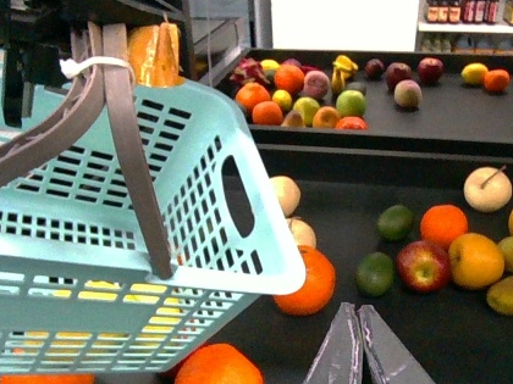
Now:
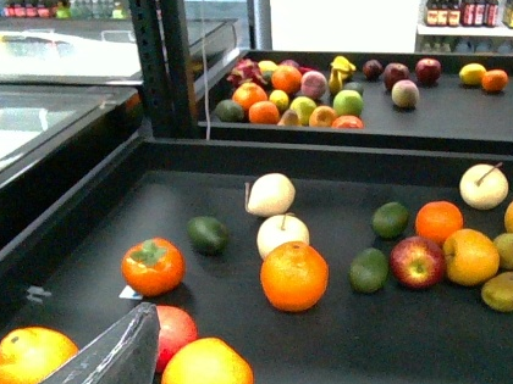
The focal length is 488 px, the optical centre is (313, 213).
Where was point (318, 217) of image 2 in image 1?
[323, 220]
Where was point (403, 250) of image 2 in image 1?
[409, 255]
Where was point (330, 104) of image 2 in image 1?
[333, 104]
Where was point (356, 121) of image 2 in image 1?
[359, 122]
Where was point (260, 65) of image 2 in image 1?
[263, 64]
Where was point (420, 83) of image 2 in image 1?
[422, 83]
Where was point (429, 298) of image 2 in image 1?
[434, 301]
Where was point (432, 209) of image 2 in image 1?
[437, 212]
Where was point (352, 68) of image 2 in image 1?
[354, 68]
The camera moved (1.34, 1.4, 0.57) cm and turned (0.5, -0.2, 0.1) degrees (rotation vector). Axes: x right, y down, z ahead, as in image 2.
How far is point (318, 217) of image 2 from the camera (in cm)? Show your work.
Match in image 1: (323, 220)
Lens distortion: small
Without the rotation = (323, 220) rotated by (-0.5, 0.2, -0.1) degrees = (325, 224)
Parallax in x = 325 - 318 = 7 px, too small to triangulate
Estimated depth ~ 94.5 cm
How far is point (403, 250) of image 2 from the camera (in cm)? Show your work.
Match in image 1: (409, 255)
Lens distortion: small
Without the rotation = (409, 255) rotated by (-0.5, 0.2, -0.1) degrees = (411, 259)
Parallax in y = 259 - 250 = 9 px, too small to triangulate
Estimated depth ~ 74.3 cm
